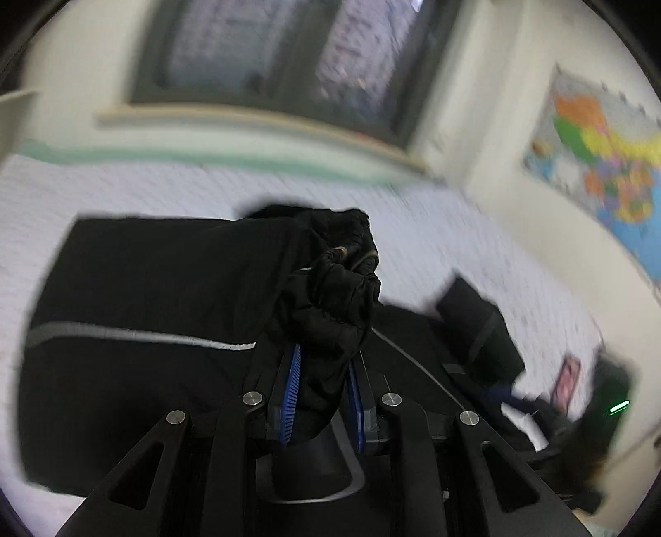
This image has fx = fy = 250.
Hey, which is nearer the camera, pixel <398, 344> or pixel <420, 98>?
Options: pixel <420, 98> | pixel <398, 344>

pixel <398, 344>

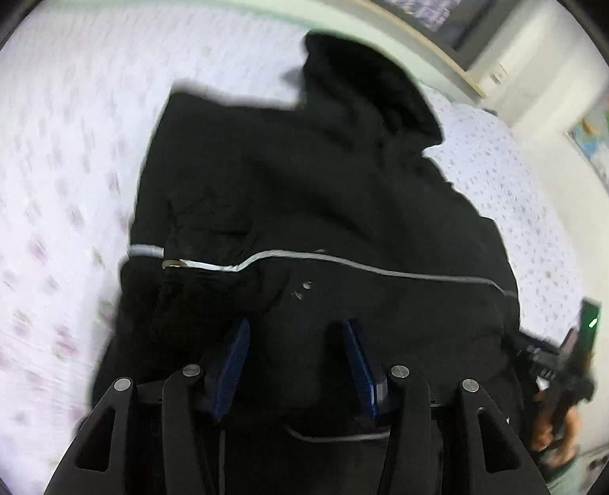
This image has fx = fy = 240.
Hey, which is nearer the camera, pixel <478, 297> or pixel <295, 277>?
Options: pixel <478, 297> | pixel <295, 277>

pixel <295, 277>

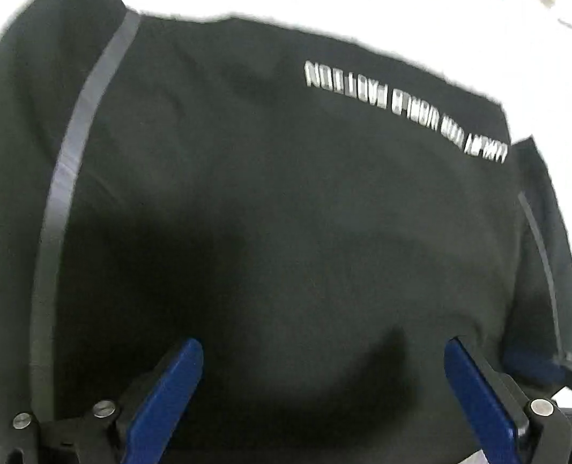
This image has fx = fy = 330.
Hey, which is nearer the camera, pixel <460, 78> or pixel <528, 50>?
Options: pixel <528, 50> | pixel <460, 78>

pixel <460, 78>

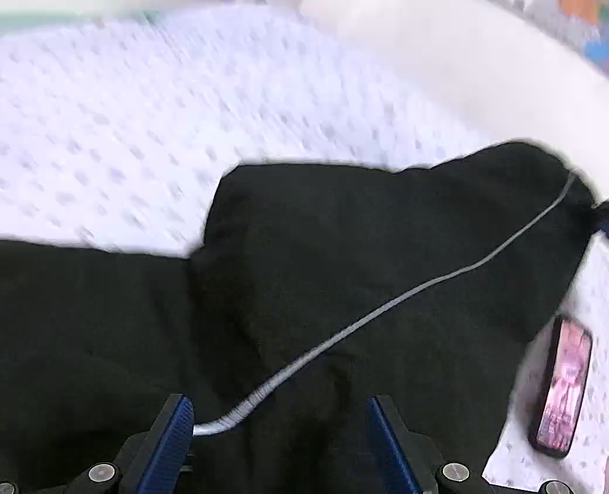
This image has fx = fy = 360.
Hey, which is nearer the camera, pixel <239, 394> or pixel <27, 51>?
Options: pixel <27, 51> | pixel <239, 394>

pixel <239, 394>

